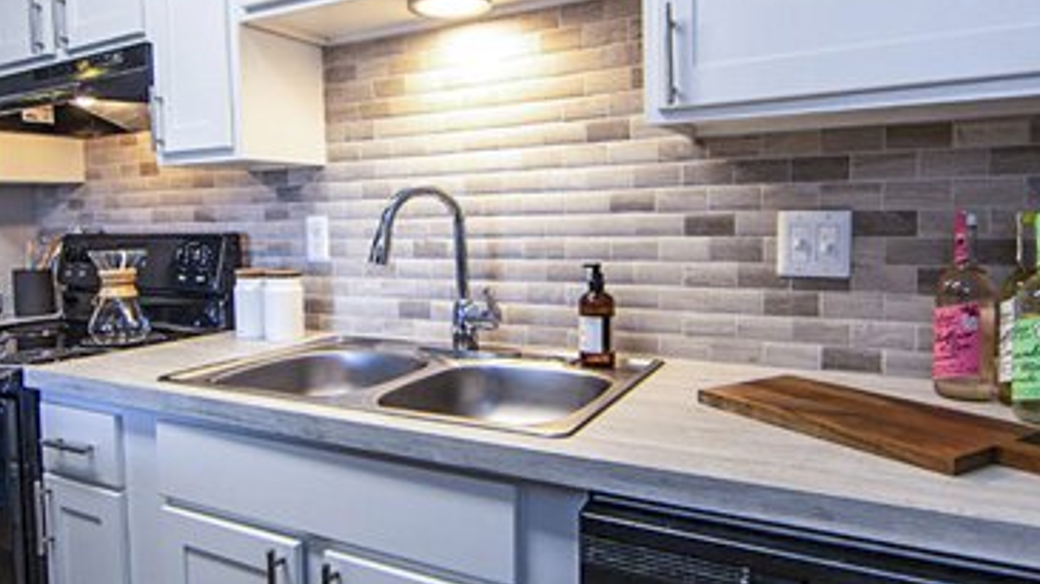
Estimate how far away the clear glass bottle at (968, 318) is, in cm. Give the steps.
Opposite edges: (962, 210), (964, 401)
Physical size ≈ 29.7 cm
Size in pixels = √((964 − 962)² + (401 − 210)²) = 191 px
Focal length ≈ 730 px
Depth = focal length × physical size ÷ size in pixels = 730 × 29.7 ÷ 191 = 113.5 cm
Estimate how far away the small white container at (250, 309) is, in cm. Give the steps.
Opposite edges: (249, 269), (249, 340)
Physical size ≈ 18.3 cm
Size in pixels = 340 − 269 = 71 px
Depth = focal length × physical size ÷ size in pixels = 730 × 18.3 ÷ 71 = 188.2 cm
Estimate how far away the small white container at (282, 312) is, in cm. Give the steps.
Opposite edges: (284, 272), (285, 342)
Physical size ≈ 17.9 cm
Size in pixels = √((285 − 284)² + (342 − 272)²) = 70 px
Depth = focal length × physical size ÷ size in pixels = 730 × 17.9 ÷ 70 = 186.7 cm
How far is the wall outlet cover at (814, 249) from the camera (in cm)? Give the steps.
Opposite edges: (776, 243), (852, 243)
Physical size ≈ 14.0 cm
Size in pixels = 852 − 776 = 76 px
Depth = focal length × physical size ÷ size in pixels = 730 × 14.0 ÷ 76 = 134.5 cm
